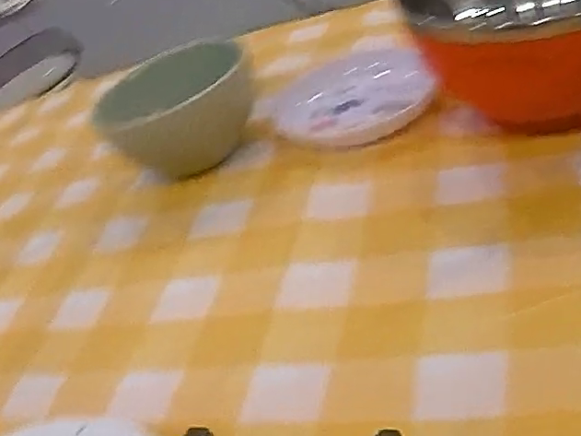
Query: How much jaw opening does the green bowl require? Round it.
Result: 0.08 m
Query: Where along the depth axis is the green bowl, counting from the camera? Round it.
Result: 0.33 m
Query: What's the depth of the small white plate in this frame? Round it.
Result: 0.38 m
